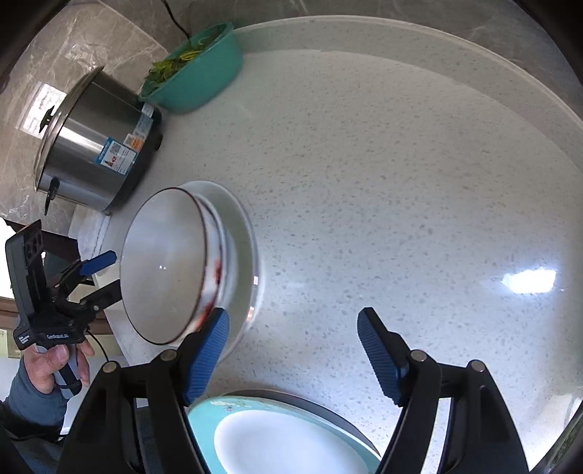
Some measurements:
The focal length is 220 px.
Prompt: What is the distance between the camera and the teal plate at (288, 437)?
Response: Approximately 15.6 centimeters

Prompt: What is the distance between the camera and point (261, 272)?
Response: Approximately 20.1 centimeters

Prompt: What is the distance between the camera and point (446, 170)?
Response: Approximately 15.1 centimeters

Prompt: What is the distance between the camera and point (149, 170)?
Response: Approximately 32.8 centimeters

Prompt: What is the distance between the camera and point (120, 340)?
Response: Approximately 29.0 centimeters

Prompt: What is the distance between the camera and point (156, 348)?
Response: Approximately 24.4 centimeters

